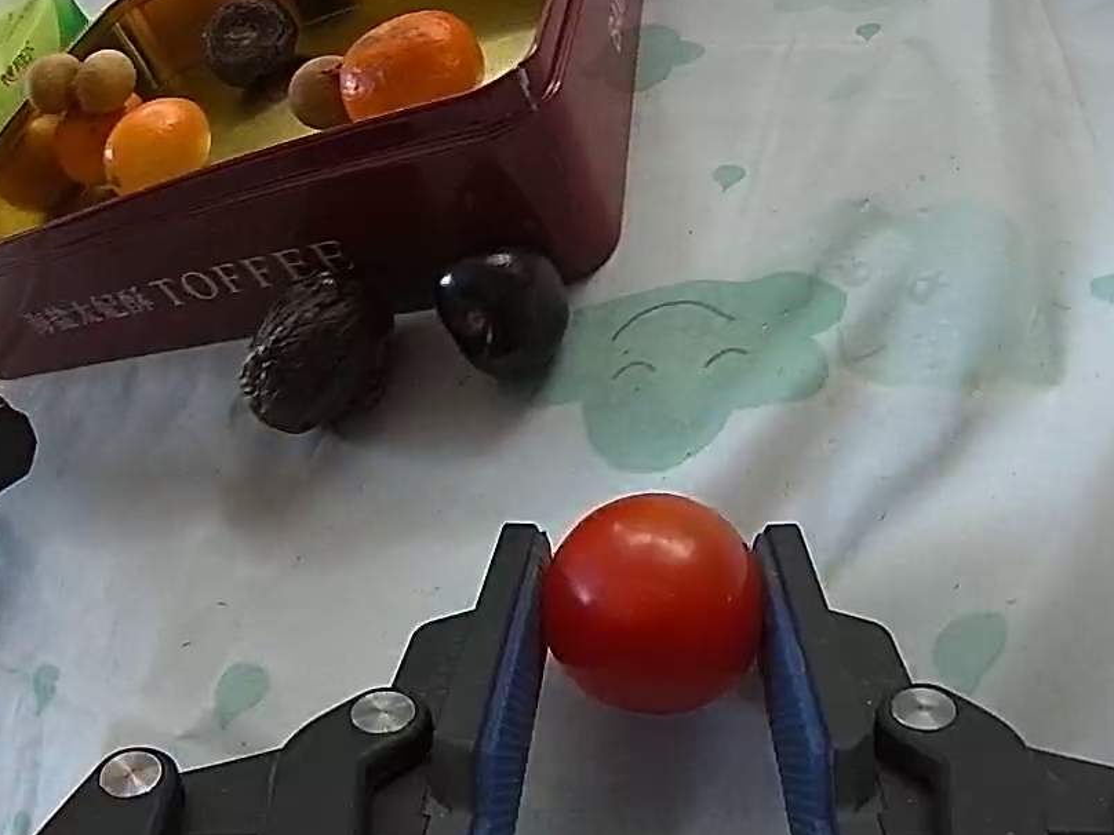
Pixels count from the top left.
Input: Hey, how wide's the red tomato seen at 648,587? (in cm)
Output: Approx. 2.8 centimeters
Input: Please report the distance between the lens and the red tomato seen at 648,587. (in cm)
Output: Approx. 10.2 centimeters
